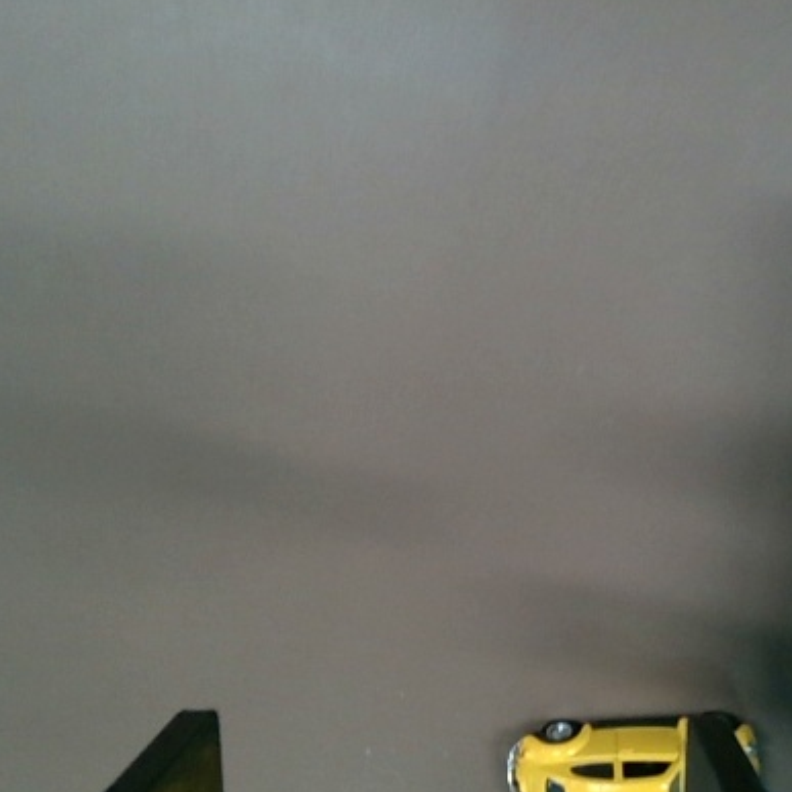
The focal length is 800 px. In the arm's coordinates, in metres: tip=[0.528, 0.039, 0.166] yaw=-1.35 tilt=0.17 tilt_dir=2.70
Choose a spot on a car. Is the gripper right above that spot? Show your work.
Car: at (600, 780)
Spot straight below the gripper: (526, 487)
Gap right in the picture ≈ 0.033 m
Gap up in the picture ≈ -0.117 m
Picture right, in the arm's axes = (cos(yaw), sin(yaw)) = (cos(-1.35), sin(-1.35)) = (0.219, -0.976)
Picture up, in the arm's axes = (-sin(yaw), cos(yaw)) = (0.976, 0.219)
Move = gap right · picture right + gap up · picture up = 0.033 · (0.219, -0.976) + (-0.117) · (0.976, 0.219) = (-0.107, -0.058) m
Target = tip + move = (0.528, 0.039) + (-0.107, -0.058) = (0.421, -0.019) m
Distance to move = √((-0.107)² + (-0.058)²) = 0.122 m
Lined up (within 0.02 m)? 0.122 ≥ 0.02, so no
